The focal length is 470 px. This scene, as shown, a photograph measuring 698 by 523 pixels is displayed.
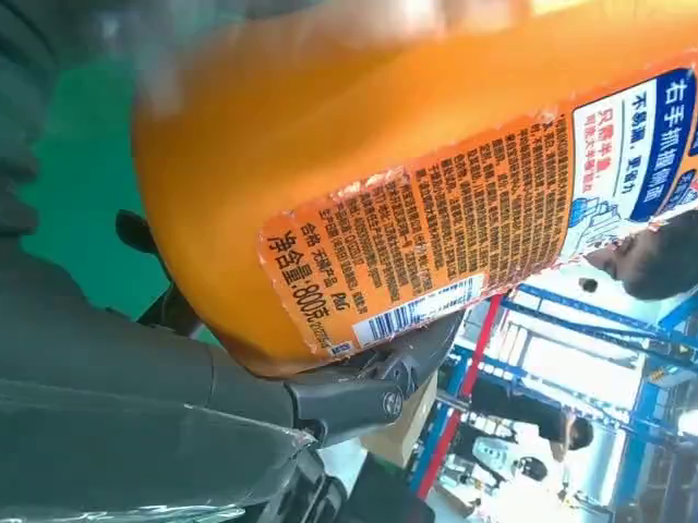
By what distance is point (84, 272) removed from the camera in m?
0.308

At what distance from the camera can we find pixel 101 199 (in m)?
0.305

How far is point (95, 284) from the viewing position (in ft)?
1.050

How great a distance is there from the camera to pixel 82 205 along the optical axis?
293 millimetres

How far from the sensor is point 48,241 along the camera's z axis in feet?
0.915

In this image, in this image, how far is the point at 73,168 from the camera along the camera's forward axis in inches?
11.00

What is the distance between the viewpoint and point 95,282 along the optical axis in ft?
1.047

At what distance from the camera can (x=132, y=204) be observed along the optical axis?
32.7 cm

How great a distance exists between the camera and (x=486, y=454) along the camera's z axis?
130.45 inches
